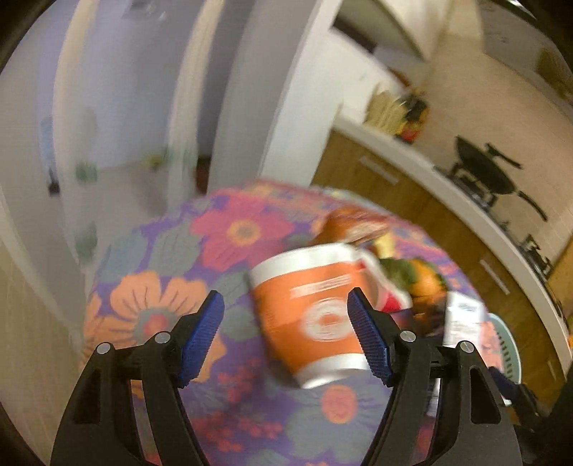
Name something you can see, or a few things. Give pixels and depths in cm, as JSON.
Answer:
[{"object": "tabletop", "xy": [161, 287], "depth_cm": 17.9}, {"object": "orange cup", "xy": [315, 315], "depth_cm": 17.0}]

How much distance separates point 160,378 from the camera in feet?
0.167

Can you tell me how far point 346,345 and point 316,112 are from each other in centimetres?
63.7

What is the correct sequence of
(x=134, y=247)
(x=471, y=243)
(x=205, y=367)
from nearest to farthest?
(x=205, y=367), (x=134, y=247), (x=471, y=243)

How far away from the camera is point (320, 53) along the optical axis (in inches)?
16.76

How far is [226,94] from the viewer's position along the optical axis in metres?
0.662

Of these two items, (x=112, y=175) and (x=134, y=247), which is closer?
(x=134, y=247)

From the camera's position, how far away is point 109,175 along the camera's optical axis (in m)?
1.305

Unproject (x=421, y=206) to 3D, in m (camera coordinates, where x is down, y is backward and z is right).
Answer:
(-0.086, -0.534, 0.381)

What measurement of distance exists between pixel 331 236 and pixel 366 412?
16.9 cm

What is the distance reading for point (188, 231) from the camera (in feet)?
0.786

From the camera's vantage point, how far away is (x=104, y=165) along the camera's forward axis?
1308 mm

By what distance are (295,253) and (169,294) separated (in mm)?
123

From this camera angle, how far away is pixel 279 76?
460 mm

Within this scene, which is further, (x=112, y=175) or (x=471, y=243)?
(x=112, y=175)

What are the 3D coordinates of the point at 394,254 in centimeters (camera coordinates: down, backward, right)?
(2.7, -31.8, 17.0)

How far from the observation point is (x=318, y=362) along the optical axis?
129 millimetres

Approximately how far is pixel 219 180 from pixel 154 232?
0.670m
